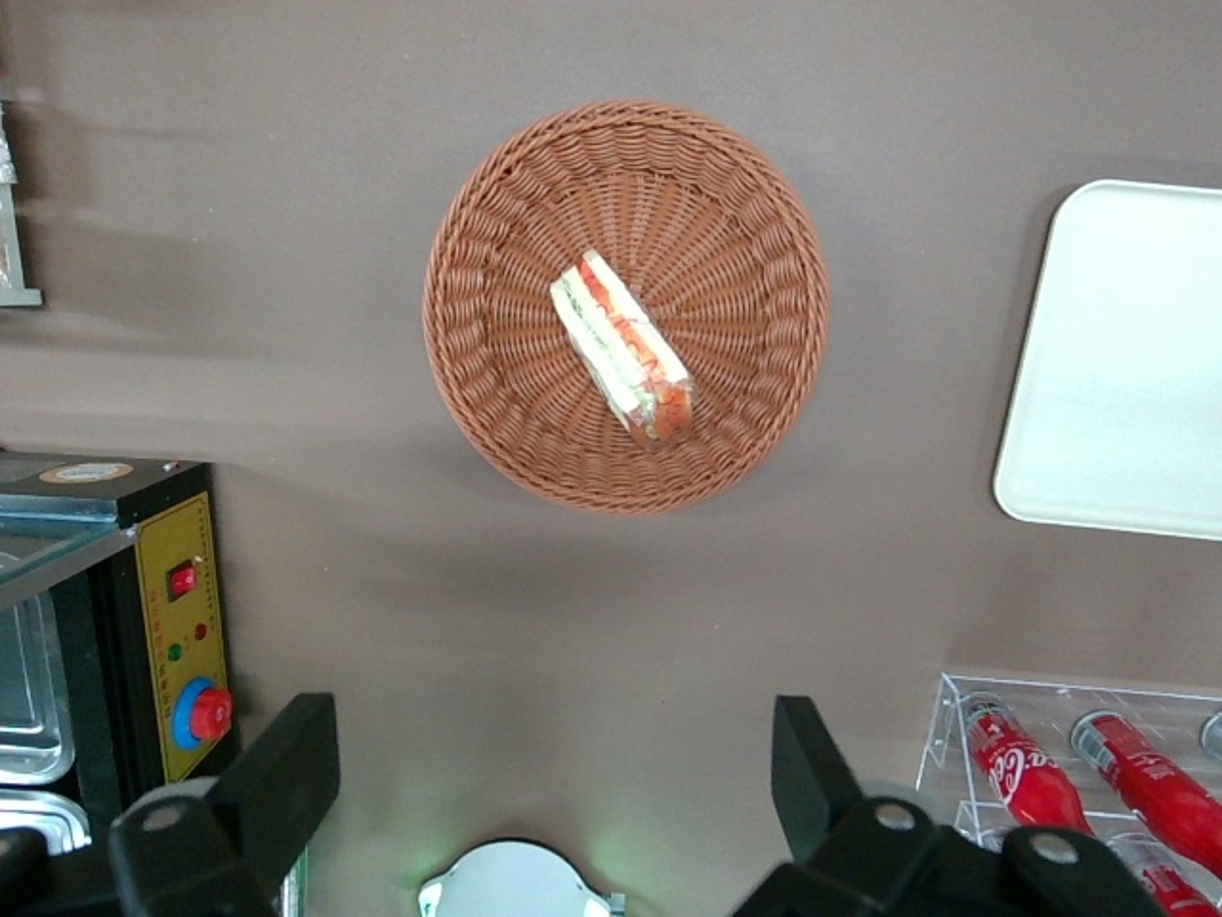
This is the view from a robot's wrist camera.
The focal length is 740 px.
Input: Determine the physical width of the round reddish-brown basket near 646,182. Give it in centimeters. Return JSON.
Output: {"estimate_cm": 28.8}
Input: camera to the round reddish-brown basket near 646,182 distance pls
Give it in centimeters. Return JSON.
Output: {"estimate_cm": 55.2}
